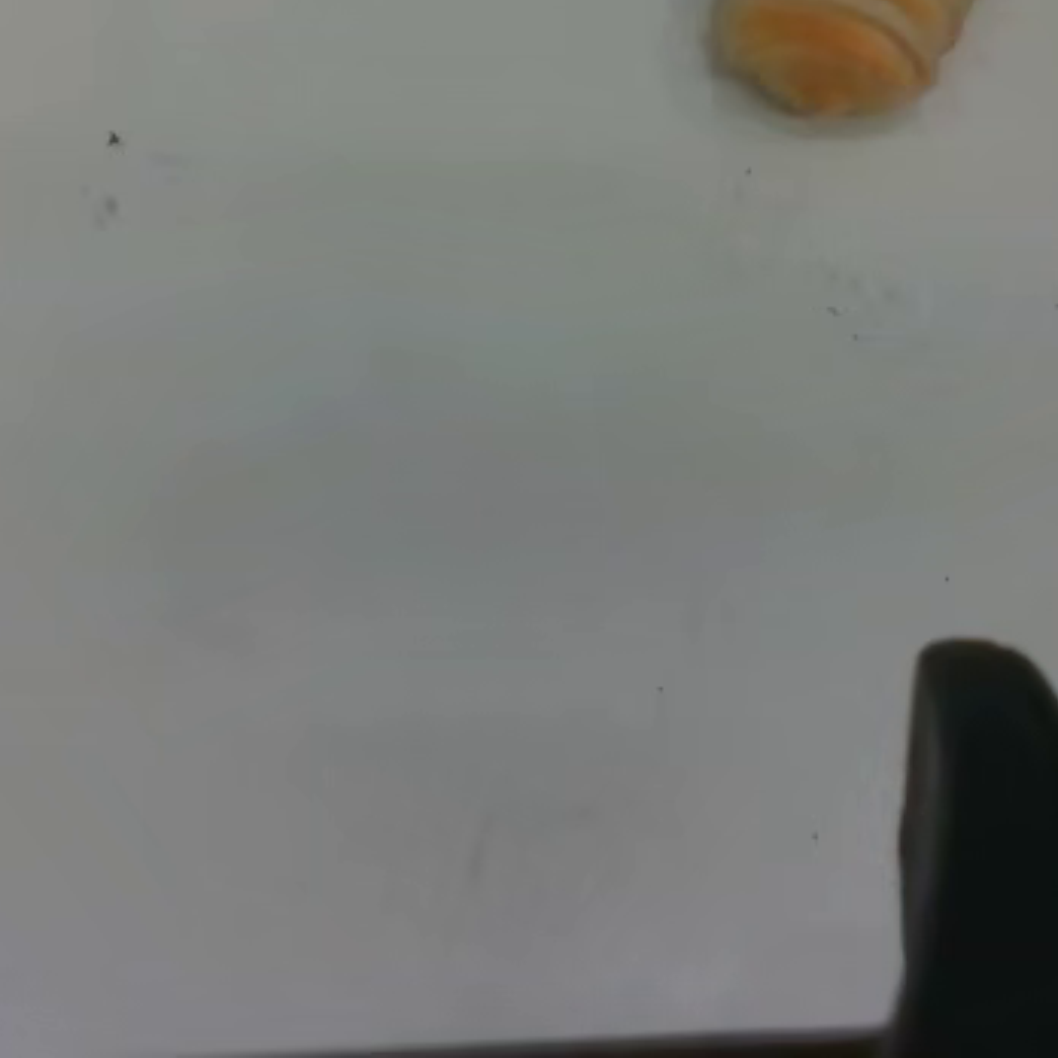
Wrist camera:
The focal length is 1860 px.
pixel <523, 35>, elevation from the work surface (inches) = 0
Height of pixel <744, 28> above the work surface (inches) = 1
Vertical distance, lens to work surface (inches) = 17
